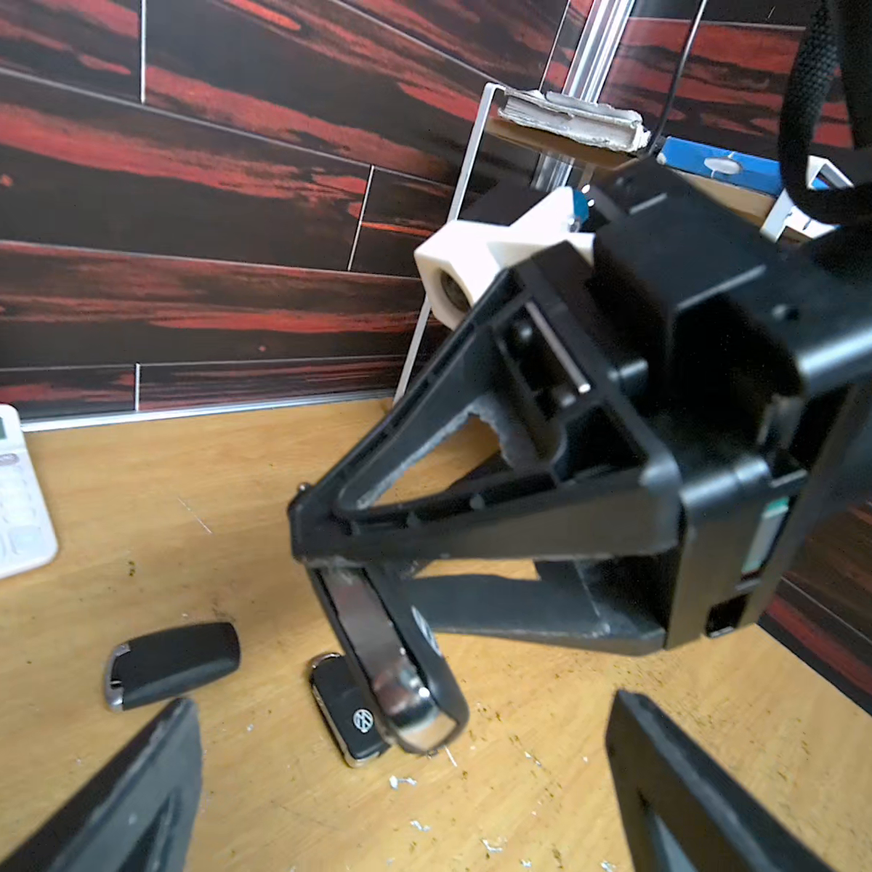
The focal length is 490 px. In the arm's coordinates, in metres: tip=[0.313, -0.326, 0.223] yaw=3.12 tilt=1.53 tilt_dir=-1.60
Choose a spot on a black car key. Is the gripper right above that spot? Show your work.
Black car key: at (389, 656)
Where the gripper would land: (396, 723)
Gap right in the image ≈ -0.003 m
Gap up in the image ≈ 0.011 m
Image right, in the arm's axes = (cos(yaw), sin(yaw)) = (cos(3.12), sin(3.12)) = (-1.000, 0.022)
Image up, in the arm's axes = (-sin(yaw), cos(yaw)) = (-0.022, -1.000)
Move = gap right × image right + gap up × image up = -0.003 × (-1.000, 0.022) + 0.011 × (-0.022, -1.000) = (0.003, -0.011) m
Goal = tip + move = (0.313, -0.326) + (0.003, -0.011) = (0.316, -0.337) m
Distance to move = √(0.003² + (-0.011)²) = 0.011 m
Lined up (within 0.02 m)? 0.011 < 0.02, so yes
